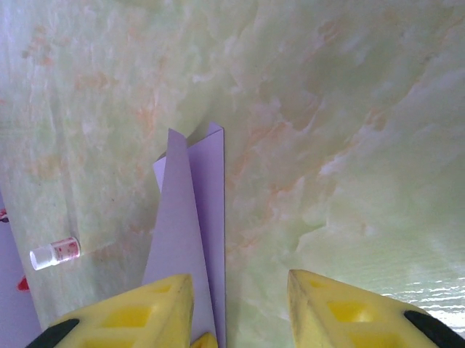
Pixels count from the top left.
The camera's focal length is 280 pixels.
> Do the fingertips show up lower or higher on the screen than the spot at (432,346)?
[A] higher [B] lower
A
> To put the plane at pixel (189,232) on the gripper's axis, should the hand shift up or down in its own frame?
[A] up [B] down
B
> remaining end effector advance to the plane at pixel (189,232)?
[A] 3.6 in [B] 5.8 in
A
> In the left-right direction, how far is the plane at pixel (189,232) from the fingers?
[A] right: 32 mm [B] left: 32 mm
B
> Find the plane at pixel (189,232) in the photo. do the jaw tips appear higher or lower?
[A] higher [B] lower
B
